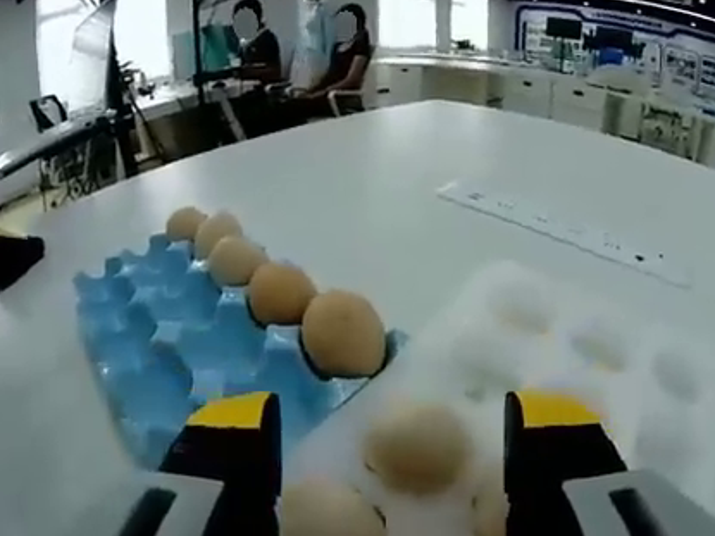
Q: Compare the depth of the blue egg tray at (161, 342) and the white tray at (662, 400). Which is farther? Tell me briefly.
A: The blue egg tray is farther.
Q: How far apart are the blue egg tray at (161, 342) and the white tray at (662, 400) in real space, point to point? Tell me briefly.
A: Somewhere around 27.0 centimeters.
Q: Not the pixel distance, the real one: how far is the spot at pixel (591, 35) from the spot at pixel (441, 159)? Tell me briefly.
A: That's roughly 565.2 centimeters.
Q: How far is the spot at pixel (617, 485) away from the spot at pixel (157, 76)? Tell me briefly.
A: Roughly 490.7 centimeters in a straight line.
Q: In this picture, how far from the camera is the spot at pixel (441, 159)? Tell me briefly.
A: Roughly 52.8 centimeters.
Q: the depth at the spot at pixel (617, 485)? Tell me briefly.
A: Estimated at 5.2 centimeters.
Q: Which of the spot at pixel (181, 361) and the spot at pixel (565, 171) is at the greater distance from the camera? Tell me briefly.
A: Farther: the spot at pixel (565, 171)
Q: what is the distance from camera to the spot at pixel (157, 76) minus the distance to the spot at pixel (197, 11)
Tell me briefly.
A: The spot at pixel (157, 76) sits 217.9 centimeters further back.
